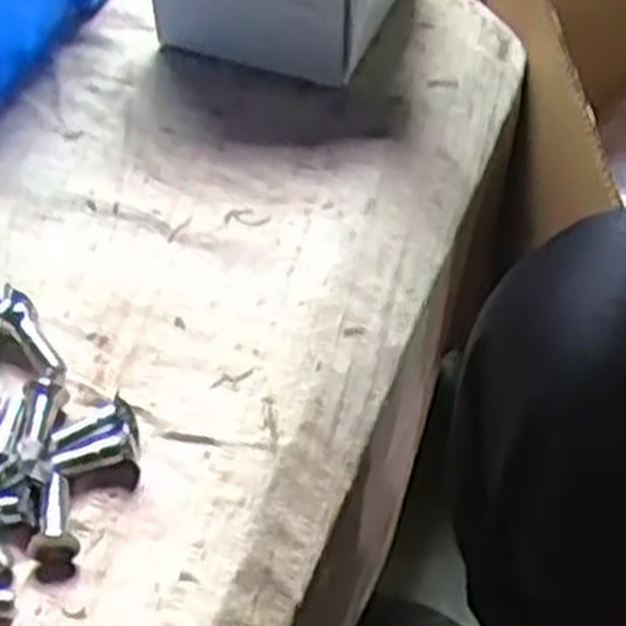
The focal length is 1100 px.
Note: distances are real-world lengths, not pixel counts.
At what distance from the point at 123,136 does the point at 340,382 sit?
0.204 meters

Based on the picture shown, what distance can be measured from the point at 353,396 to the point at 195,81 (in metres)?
0.238

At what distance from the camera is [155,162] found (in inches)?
23.37

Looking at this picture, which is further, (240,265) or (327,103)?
(327,103)

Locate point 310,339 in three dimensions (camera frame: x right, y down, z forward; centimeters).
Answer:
(-0.1, 1.2, 50.8)

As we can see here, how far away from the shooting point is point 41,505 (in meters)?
0.435

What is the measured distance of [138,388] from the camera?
0.490m

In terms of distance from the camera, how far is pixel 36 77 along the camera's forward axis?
2.086 ft

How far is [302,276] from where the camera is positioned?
1.763 ft

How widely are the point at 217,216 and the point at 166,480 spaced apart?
0.535ft

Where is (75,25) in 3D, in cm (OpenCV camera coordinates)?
(-14.2, -17.3, 67.8)

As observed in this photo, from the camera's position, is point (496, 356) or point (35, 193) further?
point (35, 193)

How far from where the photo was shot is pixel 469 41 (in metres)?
0.679

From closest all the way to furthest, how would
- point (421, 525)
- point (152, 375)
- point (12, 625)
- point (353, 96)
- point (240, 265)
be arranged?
1. point (12, 625)
2. point (152, 375)
3. point (240, 265)
4. point (353, 96)
5. point (421, 525)

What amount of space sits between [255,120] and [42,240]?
138 mm

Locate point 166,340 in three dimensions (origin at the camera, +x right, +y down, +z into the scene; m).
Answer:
(-0.067, 0.013, 0.508)

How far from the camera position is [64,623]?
0.410 meters

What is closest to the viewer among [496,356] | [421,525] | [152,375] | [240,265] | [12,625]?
[496,356]

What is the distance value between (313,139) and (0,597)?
315mm

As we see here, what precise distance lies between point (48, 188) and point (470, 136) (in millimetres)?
238

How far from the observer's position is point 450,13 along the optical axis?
2.247ft

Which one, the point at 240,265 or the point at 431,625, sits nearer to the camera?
the point at 240,265

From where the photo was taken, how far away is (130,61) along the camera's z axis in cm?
65.1
